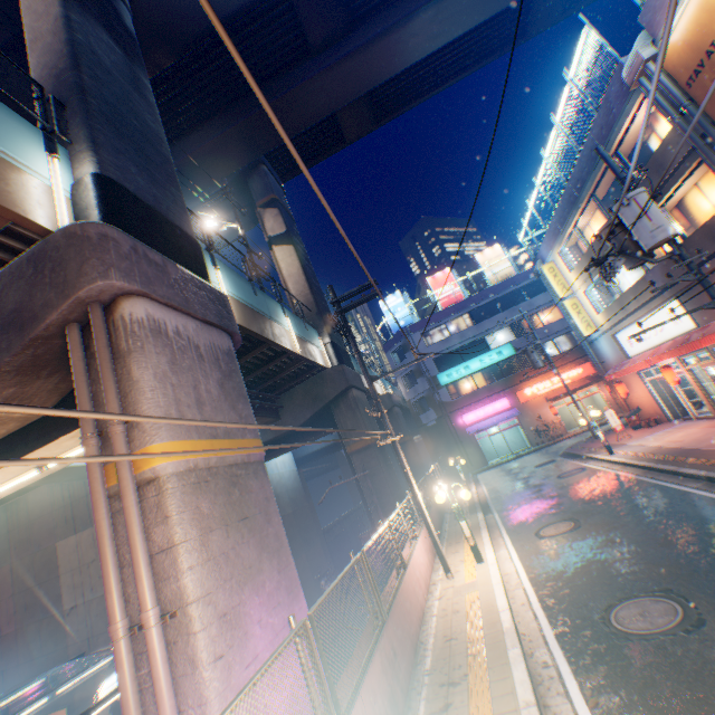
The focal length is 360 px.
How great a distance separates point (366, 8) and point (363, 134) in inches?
297

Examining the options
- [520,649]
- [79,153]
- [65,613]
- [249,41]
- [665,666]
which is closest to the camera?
[665,666]

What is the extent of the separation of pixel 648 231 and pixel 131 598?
1396 cm

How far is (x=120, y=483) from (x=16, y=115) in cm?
713

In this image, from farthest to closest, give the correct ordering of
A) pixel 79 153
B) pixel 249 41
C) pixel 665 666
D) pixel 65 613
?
pixel 249 41, pixel 65 613, pixel 79 153, pixel 665 666

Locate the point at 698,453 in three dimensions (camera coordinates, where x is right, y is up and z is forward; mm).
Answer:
(11523, -3225, 12070)

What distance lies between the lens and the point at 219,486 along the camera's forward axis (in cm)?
638

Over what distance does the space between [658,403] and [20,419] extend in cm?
2621

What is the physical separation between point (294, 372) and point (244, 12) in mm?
16973

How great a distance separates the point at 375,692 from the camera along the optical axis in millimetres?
4996

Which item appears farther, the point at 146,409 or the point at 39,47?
the point at 39,47

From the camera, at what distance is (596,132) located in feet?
48.2

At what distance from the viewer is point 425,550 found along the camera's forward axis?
11477 millimetres

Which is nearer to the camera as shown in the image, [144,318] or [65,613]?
[144,318]

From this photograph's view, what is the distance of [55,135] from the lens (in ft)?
25.8

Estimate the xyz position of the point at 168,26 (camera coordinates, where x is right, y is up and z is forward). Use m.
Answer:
(-8.42, 14.73, 15.90)

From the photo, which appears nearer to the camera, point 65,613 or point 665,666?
point 665,666

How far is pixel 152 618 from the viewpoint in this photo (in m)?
4.70

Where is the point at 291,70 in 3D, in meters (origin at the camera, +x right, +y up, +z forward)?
(-3.84, 16.54, 20.64)

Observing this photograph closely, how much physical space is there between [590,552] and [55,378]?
40.8 feet

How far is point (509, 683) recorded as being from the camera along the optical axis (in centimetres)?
525

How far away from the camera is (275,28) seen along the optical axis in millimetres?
18781

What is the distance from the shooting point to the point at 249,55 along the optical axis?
63.8ft
